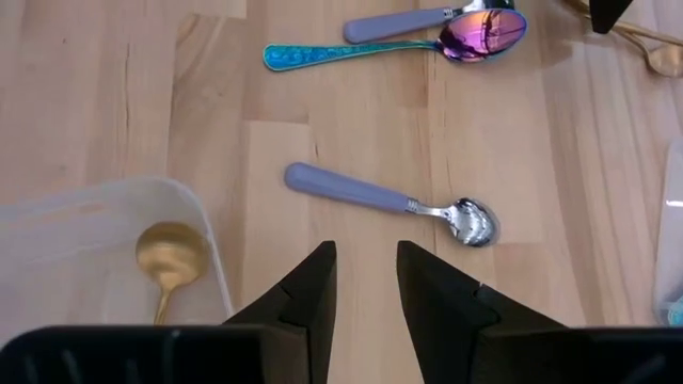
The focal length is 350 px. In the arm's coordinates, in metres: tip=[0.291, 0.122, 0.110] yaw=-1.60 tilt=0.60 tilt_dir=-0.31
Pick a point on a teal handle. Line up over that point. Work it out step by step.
Teal handle: pixel (427, 44)
Where the gripper would land: (319, 260)
Error right in the picture: about 0.083 m
Error up in the picture: about 0.170 m
Picture right, in the arm's axes = (cos(yaw), sin(yaw)) = (cos(-1.60), sin(-1.60)) = (-0.029, -1.000)
Picture up, in the arm's axes = (-sin(yaw), cos(yaw)) = (1.000, -0.029)
Move = error right * picture right + error up * picture up = 0.083 * (-0.029, -1.000) + 0.170 * (1.000, -0.029) = (0.168, -0.088) m
Target = tip + move = (0.291, 0.122) + (0.168, -0.088) = (0.459, 0.034) m
Length of the move = sqrt(0.168^2 + (-0.088)^2) = 0.190 m
Lined up to begin with (within 0.02 m)? 0.190 >= 0.02, so no
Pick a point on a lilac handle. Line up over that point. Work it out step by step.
Lilac handle: pixel (390, 203)
Where the gripper would land: (319, 260)
Error right in the picture: about 0.048 m
Error up in the picture: about 0.039 m
Picture right, in the arm's axes = (cos(yaw), sin(yaw)) = (cos(-1.60), sin(-1.60)) = (-0.029, -1.000)
Picture up, in the arm's axes = (-sin(yaw), cos(yaw)) = (1.000, -0.029)
Move = error right * picture right + error up * picture up = 0.048 * (-0.029, -1.000) + 0.039 * (1.000, -0.029) = (0.038, -0.049) m
Target = tip + move = (0.291, 0.122) + (0.038, -0.049) = (0.329, 0.073) m
Length of the move = sqrt(0.038^2 + (-0.049)^2) = 0.062 m
Lined up to begin with (within 0.02 m)? 0.062 >= 0.02, so no
